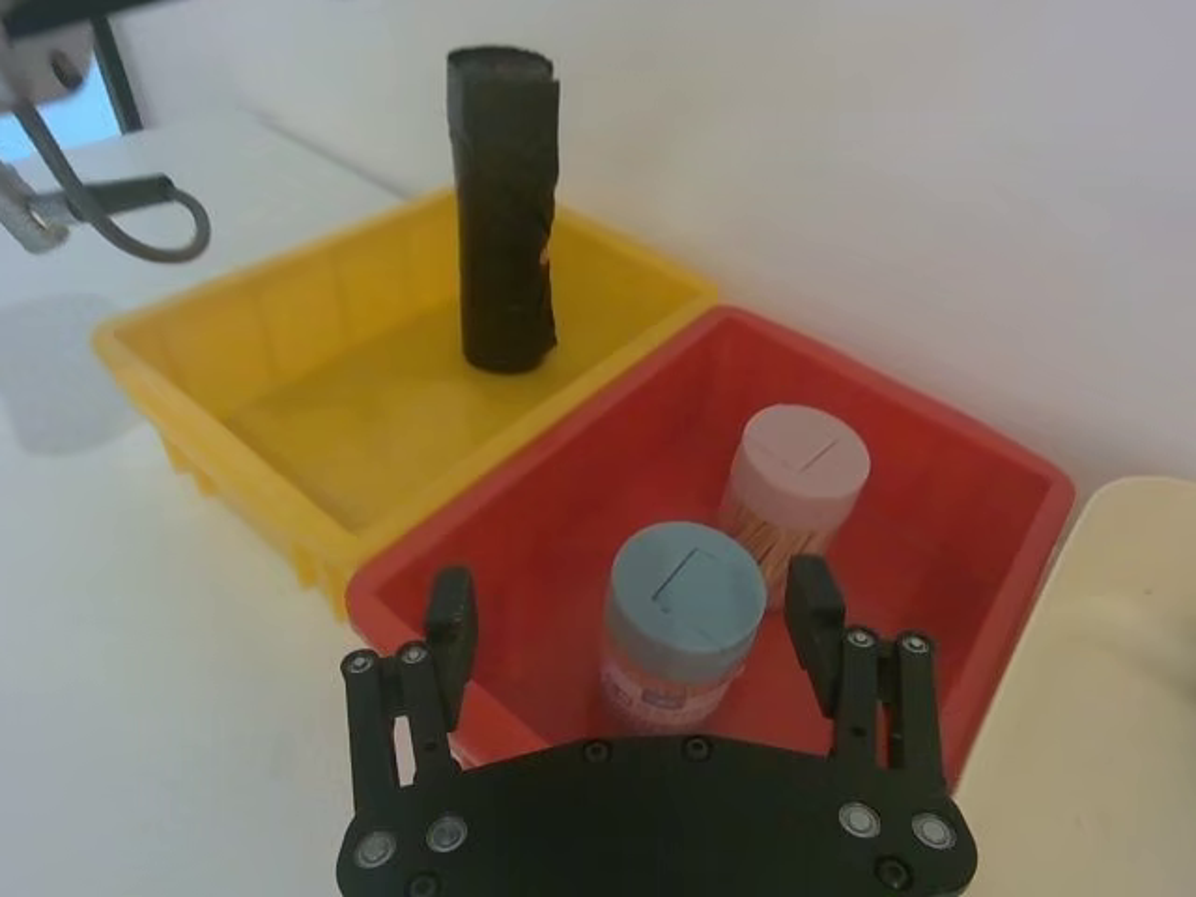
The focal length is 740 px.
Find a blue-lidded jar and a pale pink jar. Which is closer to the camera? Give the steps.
Blue-lidded jar: pixel (686, 598), depth: about 22.6 cm
Pale pink jar: pixel (798, 469), depth: about 27.1 cm
Compare the depths: 22.6 < 27.1
Answer: blue-lidded jar
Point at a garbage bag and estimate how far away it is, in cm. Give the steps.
Location: (507, 208)
Edge pixels: (503, 47), (503, 372)
Apparent size = 372 - 47 = 325 px
Physical size: about 16.3 cm
Depth = focal length * physical size / apparent size = 740 * 16.3 / 325 = 37.1 cm
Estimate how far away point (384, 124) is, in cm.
54.9
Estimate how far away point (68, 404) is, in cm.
37.1
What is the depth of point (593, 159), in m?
0.442
